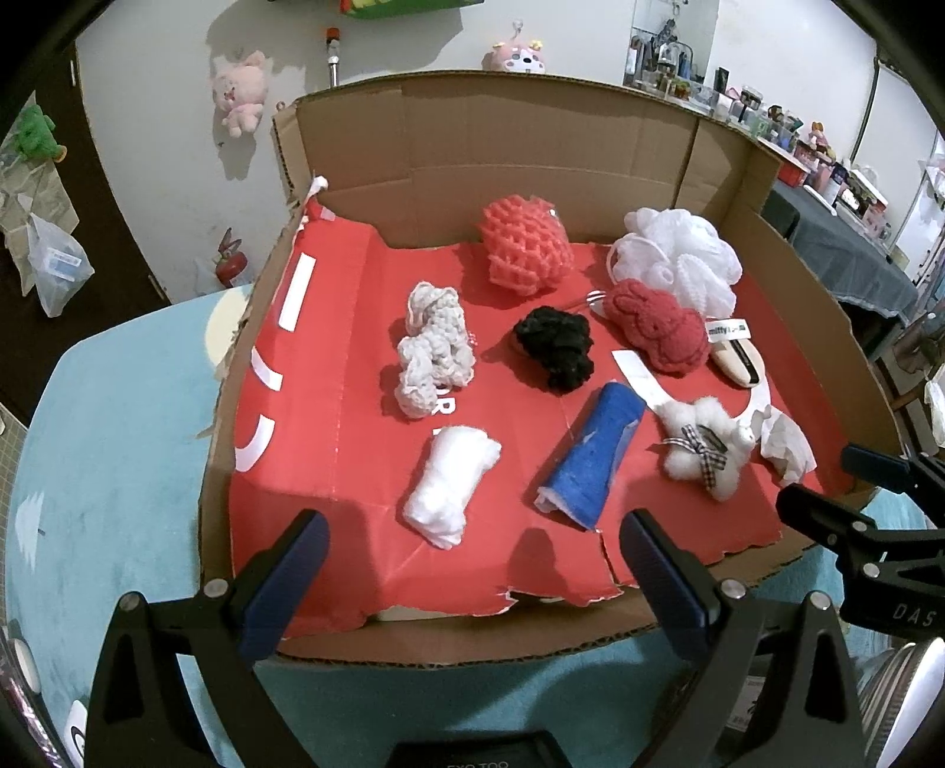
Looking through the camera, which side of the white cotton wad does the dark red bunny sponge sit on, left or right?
right
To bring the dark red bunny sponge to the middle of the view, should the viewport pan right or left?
right
